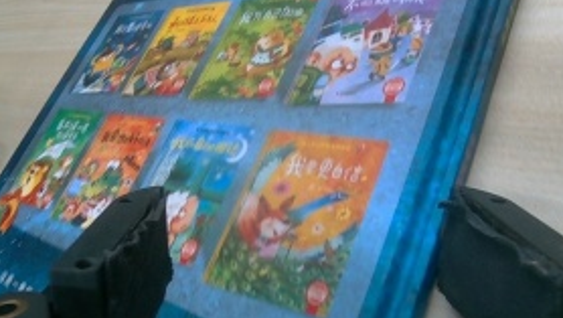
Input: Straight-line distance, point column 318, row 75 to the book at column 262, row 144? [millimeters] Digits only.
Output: 33
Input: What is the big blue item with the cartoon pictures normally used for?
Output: It is normally used for reading stories to children.
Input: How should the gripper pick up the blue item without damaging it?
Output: Grip the edge gently; avoid bending it.
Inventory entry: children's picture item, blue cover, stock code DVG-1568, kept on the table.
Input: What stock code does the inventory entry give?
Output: DVG-1568
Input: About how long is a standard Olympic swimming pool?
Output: A standard Olympic swimming pool is 50 metres long.
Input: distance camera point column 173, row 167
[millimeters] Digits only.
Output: 176
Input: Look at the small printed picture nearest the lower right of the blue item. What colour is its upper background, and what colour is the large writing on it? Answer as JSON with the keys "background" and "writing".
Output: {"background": "orange", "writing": "white"}
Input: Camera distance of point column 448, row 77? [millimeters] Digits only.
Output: 140
